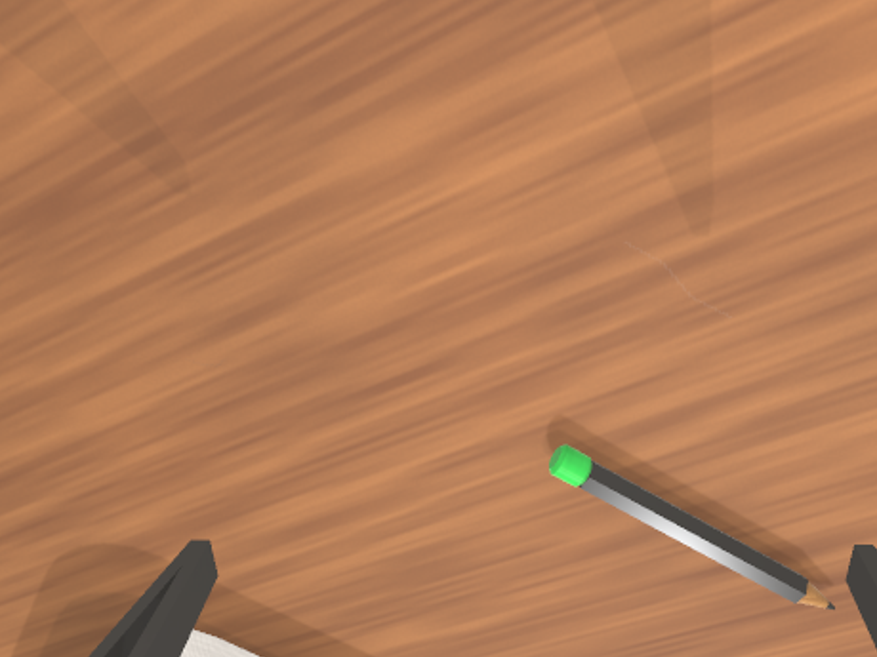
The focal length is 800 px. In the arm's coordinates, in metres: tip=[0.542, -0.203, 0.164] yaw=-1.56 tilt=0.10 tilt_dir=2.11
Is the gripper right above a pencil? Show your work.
Pencil: at (683, 526)
Where the gripper would land: (559, 345)
Gap right in the image ~ 0.032 m
Gap up in the image ~ -0.045 m
Image right, in the arm's axes = (cos(yaw), sin(yaw)) = (cos(-1.56), sin(-1.56)) = (0.011, -1.000)
Image up, in the arm's axes = (-sin(yaw), cos(yaw)) = (1.000, 0.011)
Move = gap right * image right + gap up * image up = 0.032 * (0.011, -1.000) + (-0.045) * (1.000, 0.011) = (-0.045, -0.032) m
Target = tip + move = (0.542, -0.203) + (-0.045, -0.032) = (0.497, -0.235) m
Length of the move = sqrt((-0.045)**2 + (-0.032)**2) = 0.055 m
Lined up (within 0.02 m)? 0.055 >= 0.02, so no
